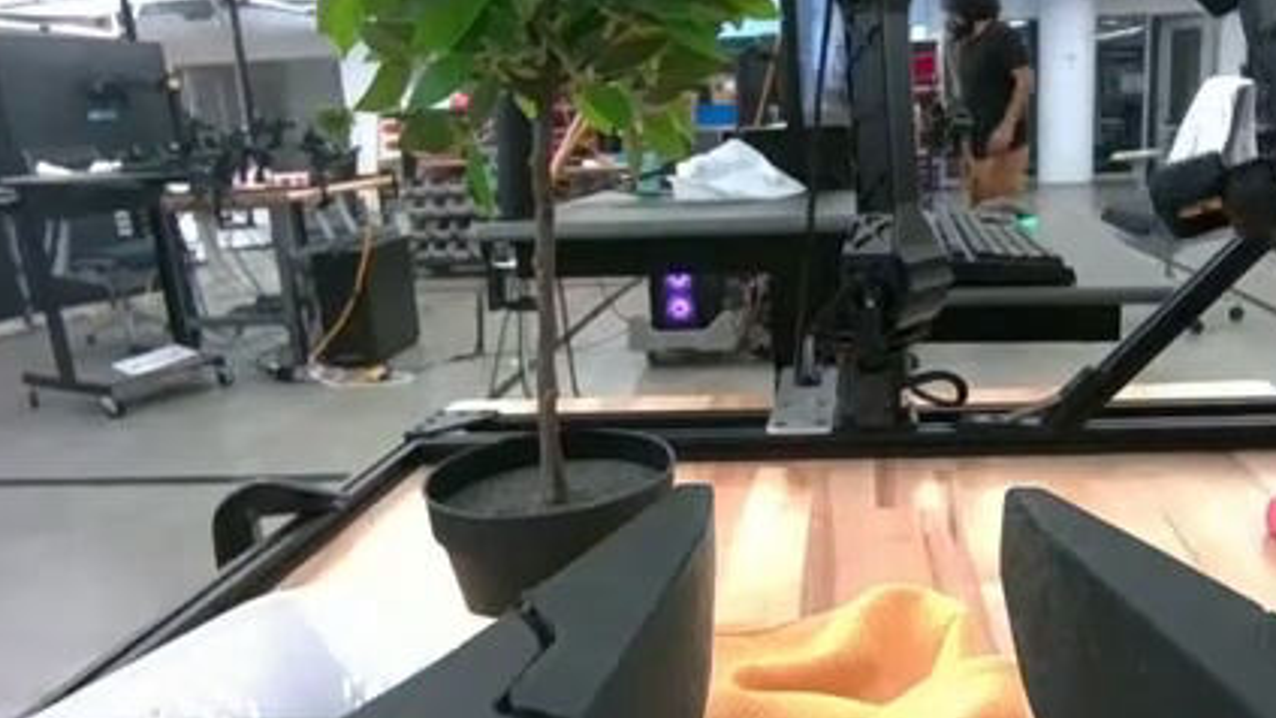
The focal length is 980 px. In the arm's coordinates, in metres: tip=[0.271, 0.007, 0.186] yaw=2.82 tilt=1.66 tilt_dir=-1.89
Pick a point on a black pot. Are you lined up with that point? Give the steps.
Black pot: at (511, 547)
Where the gripper would land if lowered straight down: below the picture
Offset right in the picture ~ -0.141 m
Offset up in the picture ~ 0.320 m
Picture right, in the arm's axes = (cos(yaw), sin(yaw)) = (cos(2.82), sin(2.82)) = (-0.949, 0.316)
Picture up, in the arm's axes = (-sin(yaw), cos(yaw)) = (-0.316, -0.949)
Move = offset right * picture right + offset up * picture up = -0.141 * (-0.949, 0.316) + 0.320 * (-0.316, -0.949) = (0.033, -0.348) m
New position = tip + move = (0.271, 0.007) + (0.033, -0.348) = (0.304, -0.341) m
Distance to move = sqrt(0.033**2 + (-0.348)**2) = 0.350 m
Lined up (within 0.02 m)? 0.350 >= 0.02, so no
